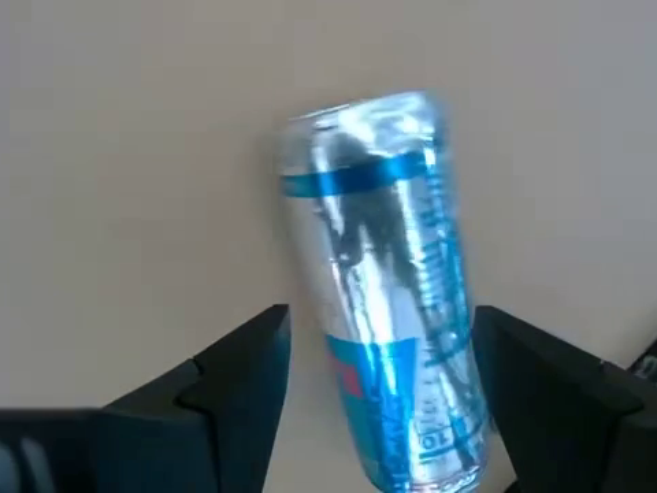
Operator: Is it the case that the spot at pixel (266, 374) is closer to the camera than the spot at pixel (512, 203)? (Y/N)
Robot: Y.
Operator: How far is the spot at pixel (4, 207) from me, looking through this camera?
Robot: 0.131 m.
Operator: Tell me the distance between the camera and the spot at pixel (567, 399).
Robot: 0.067 m.
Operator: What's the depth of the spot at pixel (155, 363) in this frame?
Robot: 0.152 m.
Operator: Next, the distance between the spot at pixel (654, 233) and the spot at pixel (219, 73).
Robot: 0.216 m.
